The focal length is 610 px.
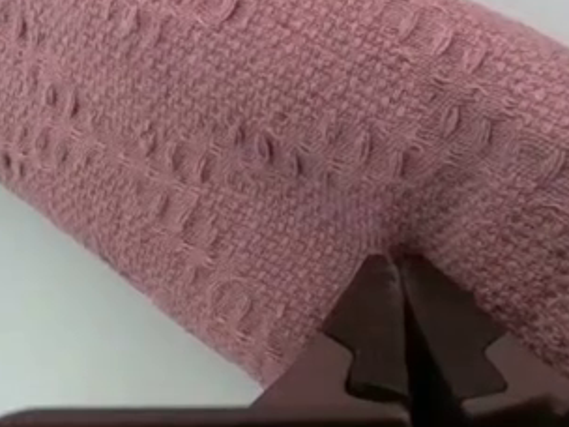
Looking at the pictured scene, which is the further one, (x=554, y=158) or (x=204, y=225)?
(x=204, y=225)

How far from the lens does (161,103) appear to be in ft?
0.431

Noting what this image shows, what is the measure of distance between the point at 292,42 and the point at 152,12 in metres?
0.031

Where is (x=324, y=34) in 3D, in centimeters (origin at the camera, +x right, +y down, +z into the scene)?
(0.8, -3.5, 11.6)

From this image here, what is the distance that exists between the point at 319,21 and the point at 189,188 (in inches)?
1.79

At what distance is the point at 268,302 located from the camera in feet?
0.413

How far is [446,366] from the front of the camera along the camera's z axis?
0.221 ft

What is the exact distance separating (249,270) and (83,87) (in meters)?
0.056

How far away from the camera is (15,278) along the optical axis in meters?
0.187

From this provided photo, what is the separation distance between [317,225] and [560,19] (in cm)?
7.7

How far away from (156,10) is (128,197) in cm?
4.1

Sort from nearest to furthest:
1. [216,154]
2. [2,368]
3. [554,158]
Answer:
[554,158]
[216,154]
[2,368]

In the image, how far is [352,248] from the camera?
118 mm

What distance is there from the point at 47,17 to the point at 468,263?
4.17 inches

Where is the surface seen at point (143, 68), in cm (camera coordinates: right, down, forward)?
(-3.0, -3.1, 13.0)

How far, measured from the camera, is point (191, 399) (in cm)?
15.6

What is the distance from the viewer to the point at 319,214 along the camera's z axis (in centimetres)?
12.2

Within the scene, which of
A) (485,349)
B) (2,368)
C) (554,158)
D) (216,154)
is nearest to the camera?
(485,349)

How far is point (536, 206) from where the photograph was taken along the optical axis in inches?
3.86

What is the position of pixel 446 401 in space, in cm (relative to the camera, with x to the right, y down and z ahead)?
(1.7, 2.0, 6.5)

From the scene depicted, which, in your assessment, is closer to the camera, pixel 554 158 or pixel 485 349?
pixel 485 349

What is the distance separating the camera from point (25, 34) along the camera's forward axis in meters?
0.142

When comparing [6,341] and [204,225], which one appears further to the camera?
[6,341]
